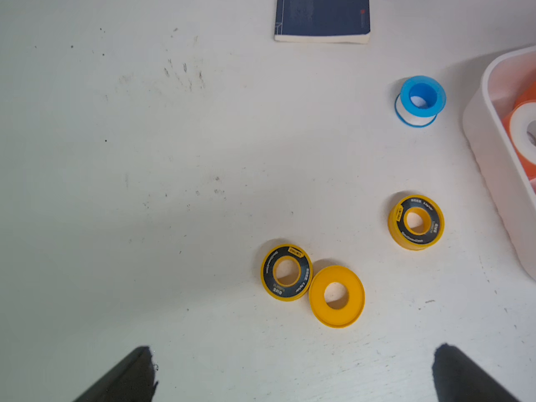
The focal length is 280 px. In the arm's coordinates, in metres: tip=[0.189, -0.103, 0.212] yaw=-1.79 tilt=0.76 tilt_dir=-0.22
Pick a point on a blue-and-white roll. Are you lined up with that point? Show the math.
Blue-and-white roll: pixel (422, 96)
Going straight down, the gripper lands at: (302, 315)
Gap right in the picture ≈ 0.152 m
Gap up in the picture ≈ 0.243 m
Picture right, in the arm's axes = (cos(yaw), sin(yaw)) = (cos(-1.79), sin(-1.79)) = (-0.217, -0.976)
Picture up, in the arm's axes = (-sin(yaw), cos(yaw)) = (0.976, -0.217)
Move = gap right × picture right + gap up × picture up = 0.152 × (-0.217, -0.976) + 0.243 × (0.976, -0.217) = (0.204, -0.201) m
New position = tip + move = (0.189, -0.103) + (0.204, -0.201) = (0.393, -0.304) m
Distance to move = √(0.204² + (-0.201)²) = 0.286 m
Lined up (within 0.02 m)? 0.286 ≥ 0.02, so no
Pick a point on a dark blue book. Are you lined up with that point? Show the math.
Dark blue book: pixel (322, 2)
Going straight down, the gripper lands at: (302, 315)
Gap right in the picture ≈ 0.028 m
Gap up in the picture ≈ 0.383 m
Picture right, in the arm's axes = (cos(yaw), sin(yaw)) = (cos(-1.79), sin(-1.79)) = (-0.217, -0.976)
Picture up, in the arm's axes = (-sin(yaw), cos(yaw)) = (0.976, -0.217)
Move = gap right × picture right + gap up × picture up = 0.028 × (-0.217, -0.976) + 0.383 × (0.976, -0.217) = (0.368, -0.110) m
New position = tip + move = (0.189, -0.103) + (0.368, -0.110) = (0.557, -0.213) m
Distance to move = √(0.368² + (-0.110)²) = 0.384 m
Lined up (within 0.02 m)? 0.384 ≥ 0.02, so no
